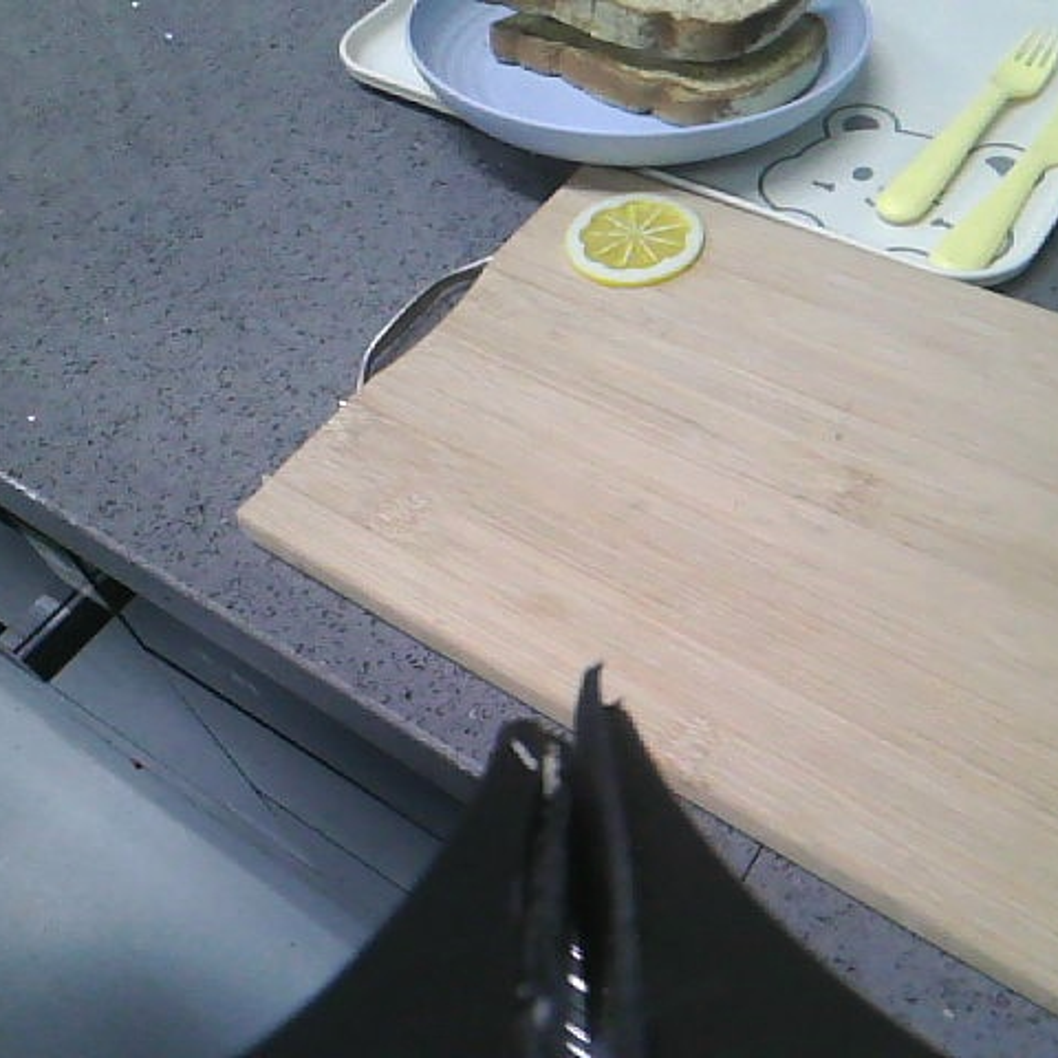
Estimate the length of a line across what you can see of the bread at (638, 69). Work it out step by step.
Real size ≈ 13.8 cm
Opposite edges: (529, 68), (816, 71)
Size in pixels = √((816 − 529)² + (71 − 68)²) = 287 px
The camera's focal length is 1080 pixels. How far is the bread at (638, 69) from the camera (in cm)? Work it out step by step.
Depth = focal length × real size / size in pixels = 1080 × 13.8 / 287 = 51.9 cm
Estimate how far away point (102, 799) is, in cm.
125.6
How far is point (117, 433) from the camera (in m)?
0.448
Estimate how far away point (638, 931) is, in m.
0.074
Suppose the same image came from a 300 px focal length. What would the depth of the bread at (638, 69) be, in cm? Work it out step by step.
Depth = focal length × real size / size in pixels = 300 × 13.8 / 287 = 14.4 cm
